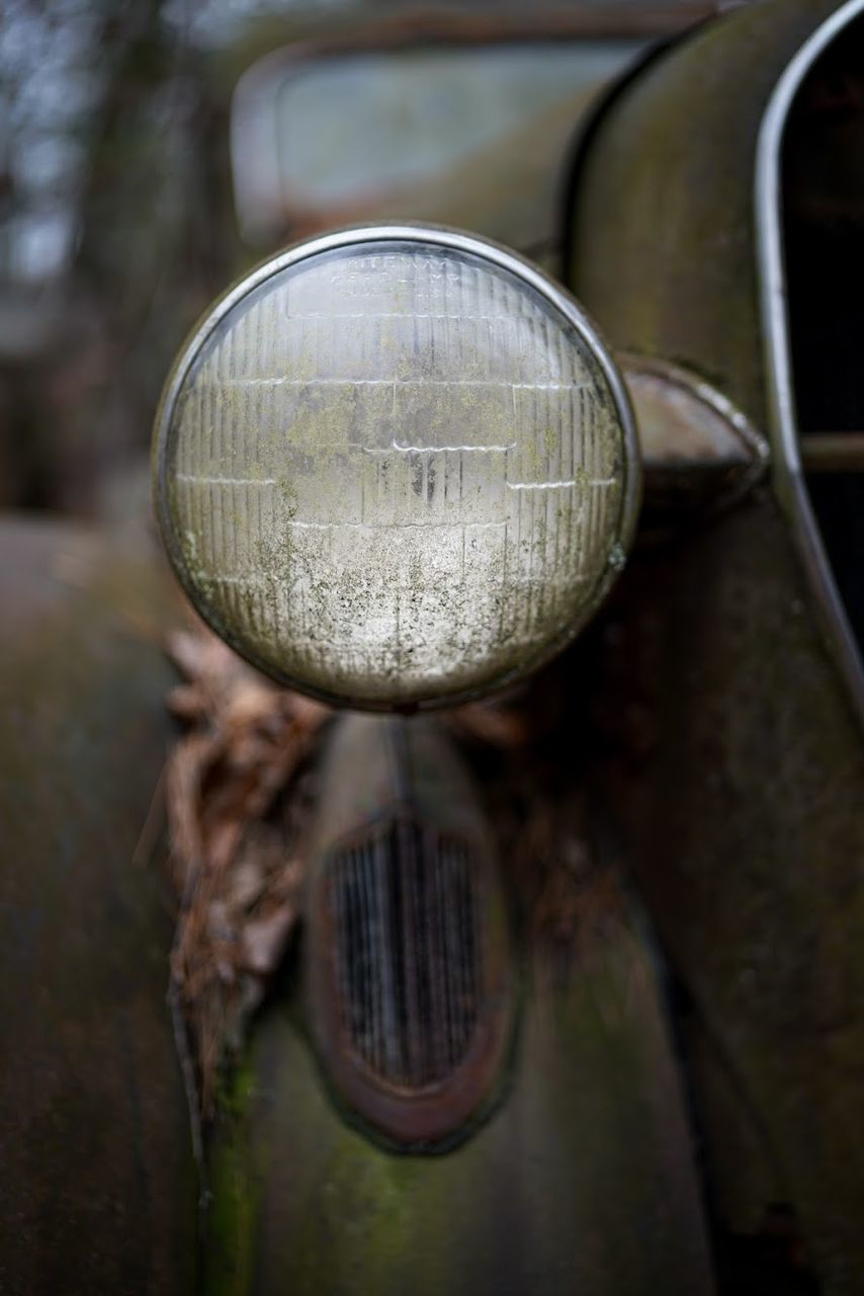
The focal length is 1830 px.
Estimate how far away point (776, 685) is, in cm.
79.3
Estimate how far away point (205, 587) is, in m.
0.698
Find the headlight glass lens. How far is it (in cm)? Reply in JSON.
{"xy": [394, 471], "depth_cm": 67.1}
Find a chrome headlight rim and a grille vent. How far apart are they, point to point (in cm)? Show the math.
Chrome headlight rim: at (447, 244), depth ≈ 68.5 cm
Grille vent: at (408, 952), depth ≈ 80.8 cm
Offset across the image ≈ 28.5 cm
Depth offset = 80.8 - 68.5 = 12.3 cm
Straight-line distance = sqrt(offset across the image^2 + depth offset^2) = sqrt(28.5^2 + 12.3^2) = 31.0 cm
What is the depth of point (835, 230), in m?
0.821
